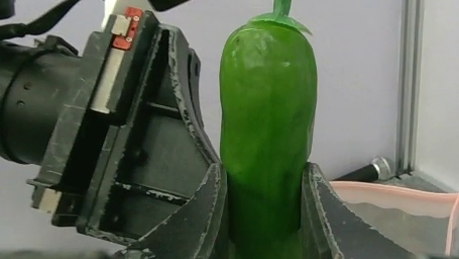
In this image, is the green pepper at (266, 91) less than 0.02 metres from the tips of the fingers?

Nope.

